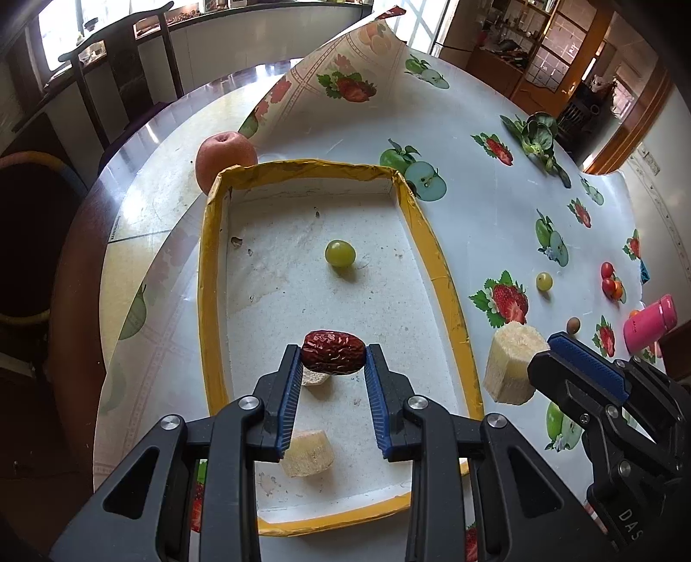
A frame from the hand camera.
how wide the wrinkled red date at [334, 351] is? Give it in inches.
My estimate is 0.8 inches.
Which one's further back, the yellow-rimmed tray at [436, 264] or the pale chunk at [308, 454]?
Probably the yellow-rimmed tray.
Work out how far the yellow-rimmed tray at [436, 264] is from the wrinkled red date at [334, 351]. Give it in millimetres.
Approximately 150 millimetres.
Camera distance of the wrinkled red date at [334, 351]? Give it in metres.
The wrinkled red date at [334, 351] sits about 0.112 metres away.
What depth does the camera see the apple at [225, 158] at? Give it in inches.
About 8.7 inches.
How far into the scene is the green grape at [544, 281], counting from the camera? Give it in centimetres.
Roughly 26.0 centimetres.
